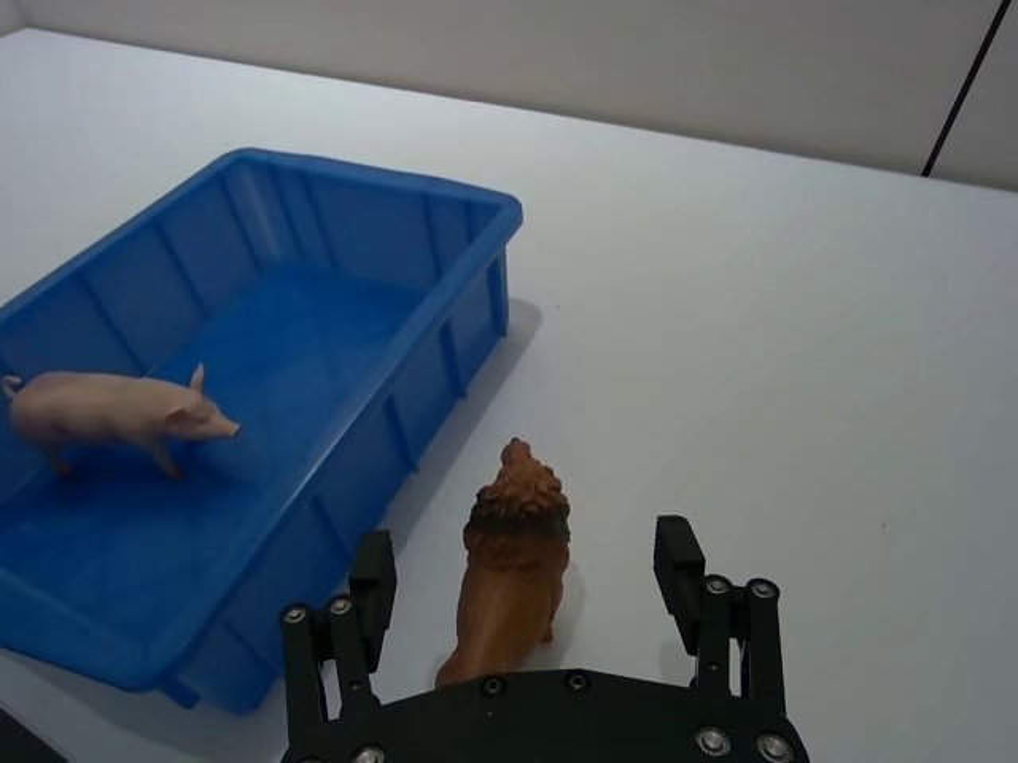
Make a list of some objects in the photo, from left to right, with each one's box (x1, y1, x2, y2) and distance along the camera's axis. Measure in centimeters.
- blue plastic bin: [0, 149, 522, 714], 35.0 cm
- pink pig figurine: [2, 364, 240, 478], 24.8 cm
- brown lion figurine: [436, 439, 569, 687], 18.6 cm

